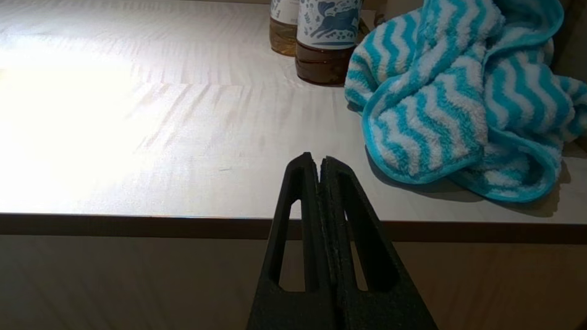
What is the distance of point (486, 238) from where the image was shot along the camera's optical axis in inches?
11.11

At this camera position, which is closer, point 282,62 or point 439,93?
point 439,93

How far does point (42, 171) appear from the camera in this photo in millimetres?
290

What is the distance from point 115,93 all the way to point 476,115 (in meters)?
0.33

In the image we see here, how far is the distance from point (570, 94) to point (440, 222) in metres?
0.16

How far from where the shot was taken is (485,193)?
0.30 metres

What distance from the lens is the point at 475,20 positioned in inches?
12.20

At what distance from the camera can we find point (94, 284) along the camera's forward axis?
0.29 m

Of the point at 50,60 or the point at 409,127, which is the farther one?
the point at 50,60

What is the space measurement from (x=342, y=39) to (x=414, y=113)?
0.15 m

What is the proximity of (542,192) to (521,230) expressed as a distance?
0.03 metres

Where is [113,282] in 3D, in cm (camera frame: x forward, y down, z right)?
(28.9, 8.7, -13.4)

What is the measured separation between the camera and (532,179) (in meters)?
0.30

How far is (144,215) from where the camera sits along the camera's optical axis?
0.854 feet

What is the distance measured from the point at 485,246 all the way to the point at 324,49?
0.24 meters

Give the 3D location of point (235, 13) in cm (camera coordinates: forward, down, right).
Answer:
(64.0, -23.9, -9.3)

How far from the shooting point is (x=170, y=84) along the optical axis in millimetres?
422

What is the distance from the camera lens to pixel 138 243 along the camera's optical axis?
0.884 ft

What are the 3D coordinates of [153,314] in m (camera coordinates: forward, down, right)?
(0.313, 0.121, -0.113)

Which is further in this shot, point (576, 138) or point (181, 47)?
point (181, 47)

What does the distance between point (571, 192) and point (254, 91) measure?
0.975 ft
